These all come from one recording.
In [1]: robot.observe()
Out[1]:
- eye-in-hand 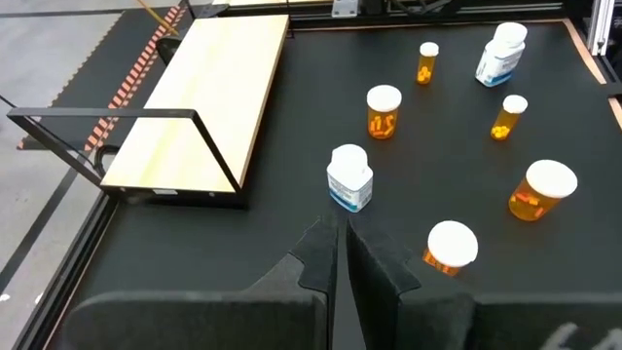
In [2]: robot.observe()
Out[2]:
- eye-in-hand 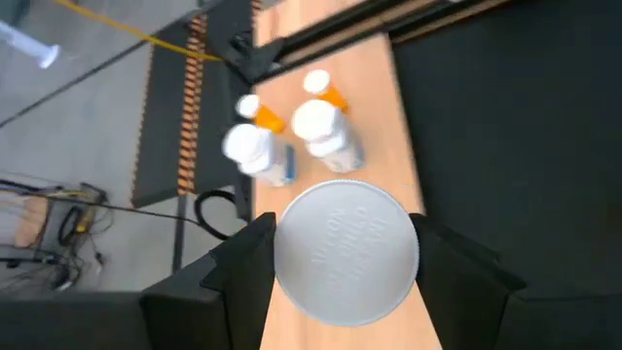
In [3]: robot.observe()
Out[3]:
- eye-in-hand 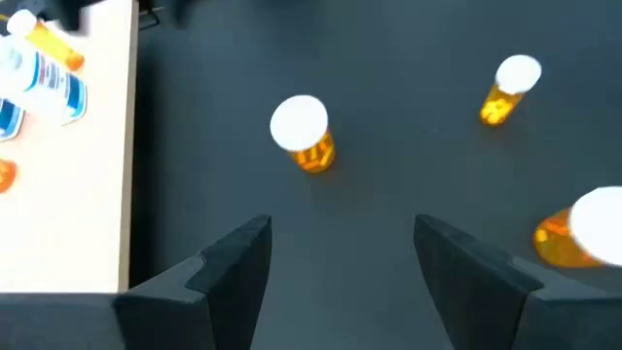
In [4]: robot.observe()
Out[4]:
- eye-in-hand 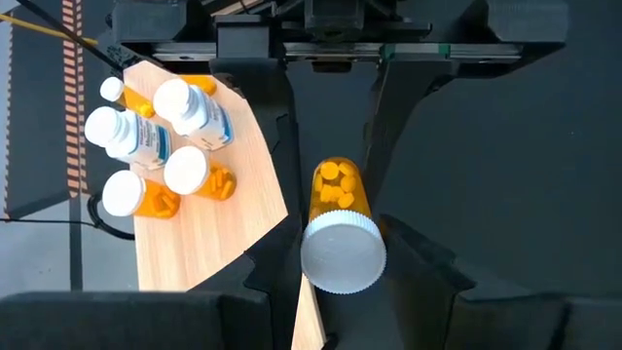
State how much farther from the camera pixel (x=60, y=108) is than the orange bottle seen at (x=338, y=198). 1626 mm
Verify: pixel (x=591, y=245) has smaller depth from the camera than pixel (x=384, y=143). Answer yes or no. no
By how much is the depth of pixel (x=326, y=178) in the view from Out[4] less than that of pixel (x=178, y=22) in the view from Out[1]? 2191 mm
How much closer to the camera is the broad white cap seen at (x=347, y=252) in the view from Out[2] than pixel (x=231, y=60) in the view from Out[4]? 31 mm
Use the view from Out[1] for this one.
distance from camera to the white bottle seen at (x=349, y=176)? 349 mm
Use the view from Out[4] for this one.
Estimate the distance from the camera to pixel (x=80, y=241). 1526 mm
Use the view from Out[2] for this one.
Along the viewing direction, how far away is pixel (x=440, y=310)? 84 mm
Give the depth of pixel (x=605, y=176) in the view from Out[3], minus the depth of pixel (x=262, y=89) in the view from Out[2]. -204 mm
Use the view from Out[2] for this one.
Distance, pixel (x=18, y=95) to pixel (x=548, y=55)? 4867 mm
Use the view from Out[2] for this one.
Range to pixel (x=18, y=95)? 3554 mm
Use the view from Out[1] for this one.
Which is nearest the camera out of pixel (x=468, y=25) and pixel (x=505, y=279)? pixel (x=505, y=279)
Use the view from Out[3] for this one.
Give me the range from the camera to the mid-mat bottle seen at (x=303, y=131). 245 mm
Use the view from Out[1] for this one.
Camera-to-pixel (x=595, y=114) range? 444 mm
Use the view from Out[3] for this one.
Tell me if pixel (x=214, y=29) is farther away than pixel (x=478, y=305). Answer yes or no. yes
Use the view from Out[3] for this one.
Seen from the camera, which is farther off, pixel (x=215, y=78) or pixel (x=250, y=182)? pixel (x=215, y=78)
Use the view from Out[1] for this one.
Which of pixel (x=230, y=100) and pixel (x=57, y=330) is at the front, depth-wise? pixel (x=57, y=330)
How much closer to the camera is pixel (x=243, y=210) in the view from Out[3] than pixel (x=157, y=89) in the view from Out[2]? 1915 mm
